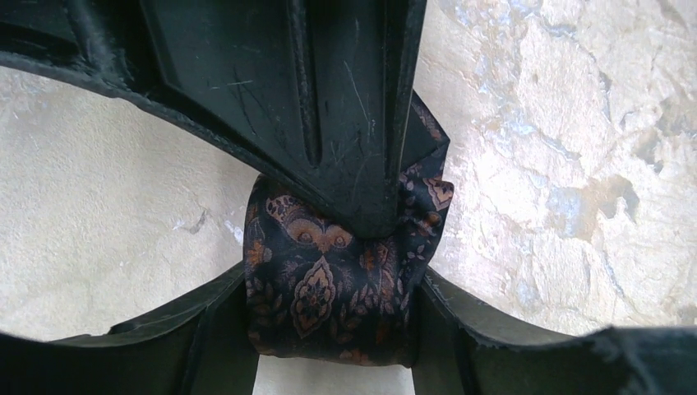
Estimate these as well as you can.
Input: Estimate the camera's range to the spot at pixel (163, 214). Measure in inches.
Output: I'd say 6.0 in.
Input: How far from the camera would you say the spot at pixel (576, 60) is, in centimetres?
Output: It's 17.6 cm away.
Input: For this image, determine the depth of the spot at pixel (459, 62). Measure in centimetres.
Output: The depth is 17.1 cm.
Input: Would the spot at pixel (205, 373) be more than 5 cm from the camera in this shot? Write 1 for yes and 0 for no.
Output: 1
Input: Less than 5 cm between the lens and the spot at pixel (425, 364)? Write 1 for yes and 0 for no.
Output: 0
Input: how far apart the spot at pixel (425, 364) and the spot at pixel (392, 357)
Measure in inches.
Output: Roughly 0.6 in.
